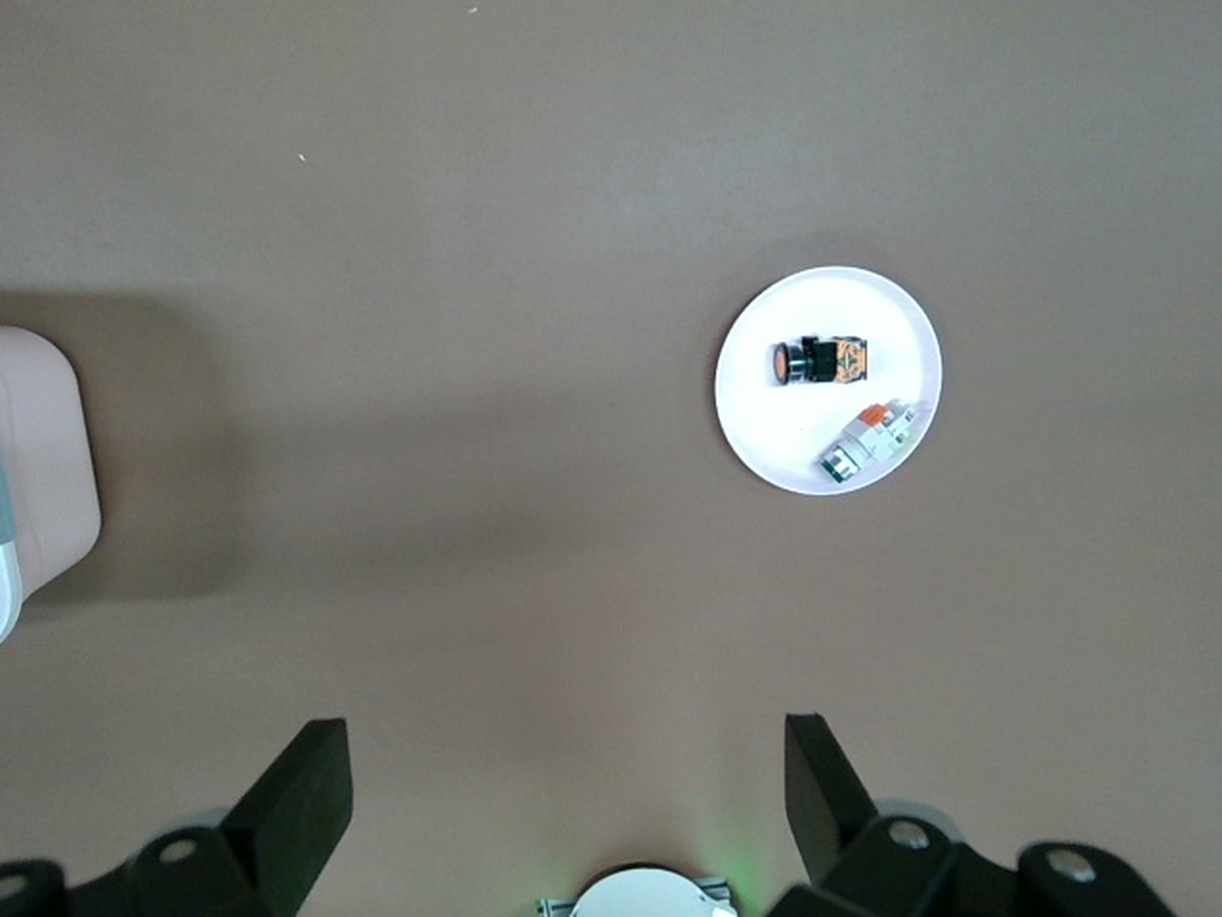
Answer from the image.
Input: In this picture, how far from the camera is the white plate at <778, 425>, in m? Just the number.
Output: 0.615
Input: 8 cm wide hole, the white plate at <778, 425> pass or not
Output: Nope
